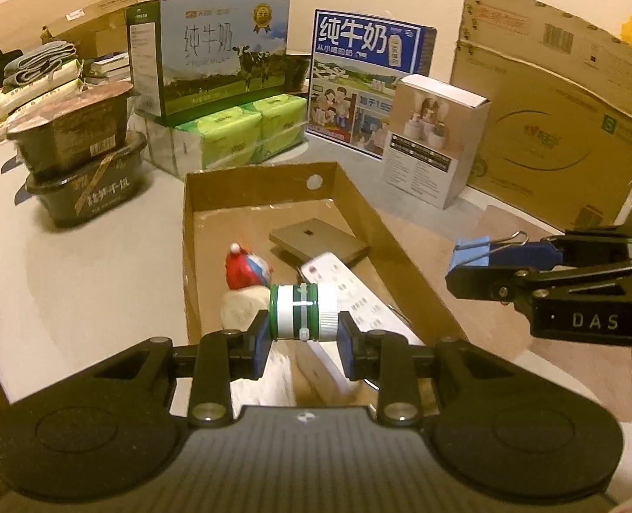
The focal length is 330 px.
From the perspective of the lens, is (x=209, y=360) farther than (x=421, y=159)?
No

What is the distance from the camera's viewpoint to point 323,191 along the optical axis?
1.544 ft

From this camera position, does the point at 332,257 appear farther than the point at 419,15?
No

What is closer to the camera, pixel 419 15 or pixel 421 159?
pixel 421 159

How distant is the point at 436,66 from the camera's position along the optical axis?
0.945 m

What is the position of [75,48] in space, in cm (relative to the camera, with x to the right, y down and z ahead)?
(-78.9, -67.0, 68.0)

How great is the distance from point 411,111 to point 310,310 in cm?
41.9

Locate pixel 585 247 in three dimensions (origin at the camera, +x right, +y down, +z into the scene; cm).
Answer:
(16.2, -0.3, 14.6)

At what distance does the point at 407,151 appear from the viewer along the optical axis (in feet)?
1.606

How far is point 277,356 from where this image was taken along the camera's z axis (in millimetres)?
257

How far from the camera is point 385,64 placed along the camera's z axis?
495 millimetres

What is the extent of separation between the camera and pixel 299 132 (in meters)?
0.600

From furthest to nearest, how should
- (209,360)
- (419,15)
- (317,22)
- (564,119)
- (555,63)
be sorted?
(419,15) > (317,22) > (564,119) > (555,63) > (209,360)

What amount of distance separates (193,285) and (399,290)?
0.210 m

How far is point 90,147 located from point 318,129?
17.94 inches

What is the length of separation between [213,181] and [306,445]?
39.7 cm

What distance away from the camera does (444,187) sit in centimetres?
48.0

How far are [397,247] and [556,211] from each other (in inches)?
16.21

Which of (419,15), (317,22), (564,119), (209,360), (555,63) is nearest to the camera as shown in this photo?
(209,360)

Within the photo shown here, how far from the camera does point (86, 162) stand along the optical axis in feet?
1.167

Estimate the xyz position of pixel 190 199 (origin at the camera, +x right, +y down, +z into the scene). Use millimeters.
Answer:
(-164, -73, 398)

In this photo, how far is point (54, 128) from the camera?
11.03 inches

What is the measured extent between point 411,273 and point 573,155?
420 mm
